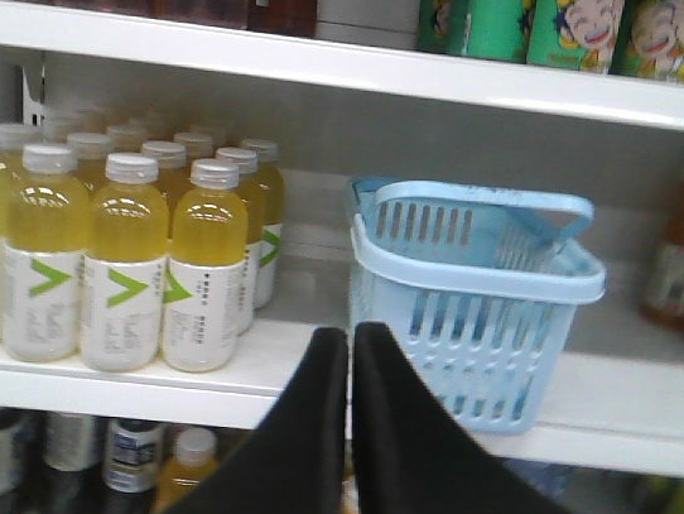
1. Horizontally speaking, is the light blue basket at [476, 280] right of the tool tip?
Yes.
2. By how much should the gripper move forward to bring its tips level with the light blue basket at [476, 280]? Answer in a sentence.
That'd be 30.3 centimeters.
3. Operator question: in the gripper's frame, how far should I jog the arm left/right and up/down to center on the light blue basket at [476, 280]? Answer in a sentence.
You'd move 9.9 centimeters to the right and 14.4 centimeters down.
